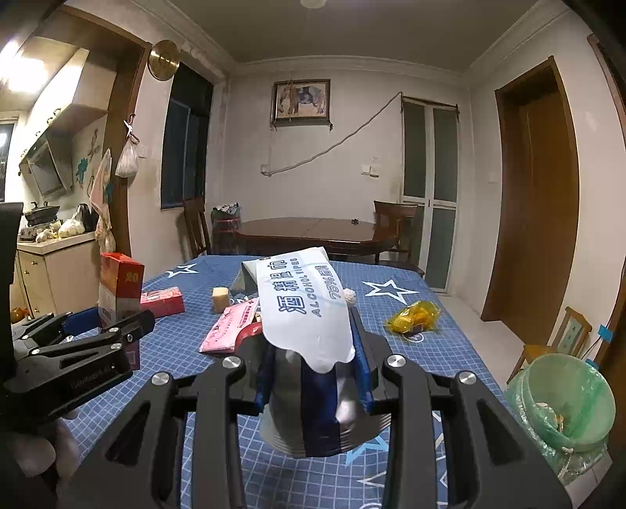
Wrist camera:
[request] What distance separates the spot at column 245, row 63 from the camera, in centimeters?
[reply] 192.7 cm
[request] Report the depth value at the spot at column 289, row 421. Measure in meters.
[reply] 0.083 m
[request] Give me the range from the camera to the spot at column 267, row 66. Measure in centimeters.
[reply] 198.9 cm
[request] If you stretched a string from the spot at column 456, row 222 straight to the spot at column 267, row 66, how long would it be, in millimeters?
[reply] 2661 mm
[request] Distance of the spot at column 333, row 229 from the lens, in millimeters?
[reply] 1610 mm
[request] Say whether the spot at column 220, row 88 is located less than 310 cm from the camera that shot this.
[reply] yes
